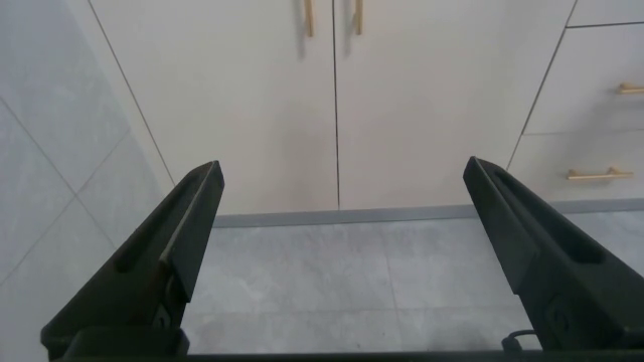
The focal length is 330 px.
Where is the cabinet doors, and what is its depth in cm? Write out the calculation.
Location: (252, 102)
Edge pixels: (139, 108), (334, 101)
Apparent span = √((334 - 139)² + (108 - 101)²) = 195 px
Actual span ≈ 37.0 cm
Depth = focal length · actual span / apparent span = 330 · 37.0 / 195 = 62.6 cm
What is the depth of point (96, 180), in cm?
55.7
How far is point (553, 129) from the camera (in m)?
0.660
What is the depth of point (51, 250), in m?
0.471
